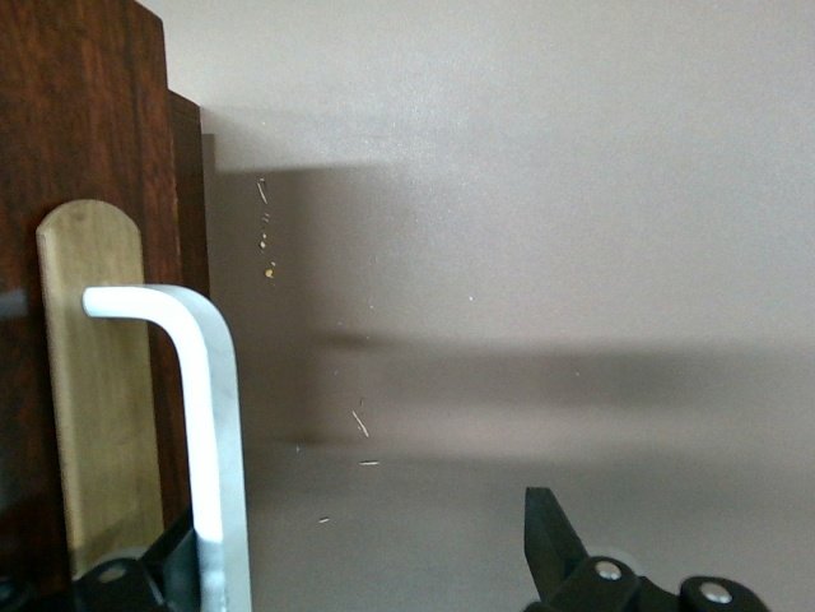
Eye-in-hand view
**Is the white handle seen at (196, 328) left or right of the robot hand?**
Left

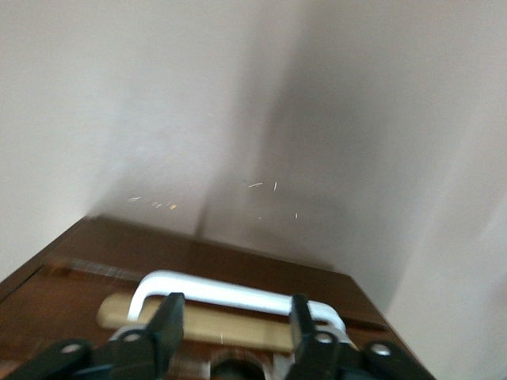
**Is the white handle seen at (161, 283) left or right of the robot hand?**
Left

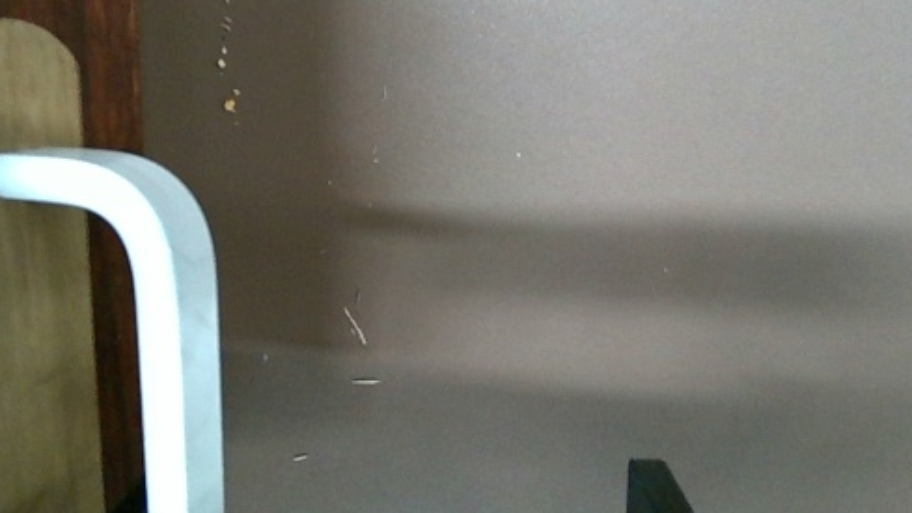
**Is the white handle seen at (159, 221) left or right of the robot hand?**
Left

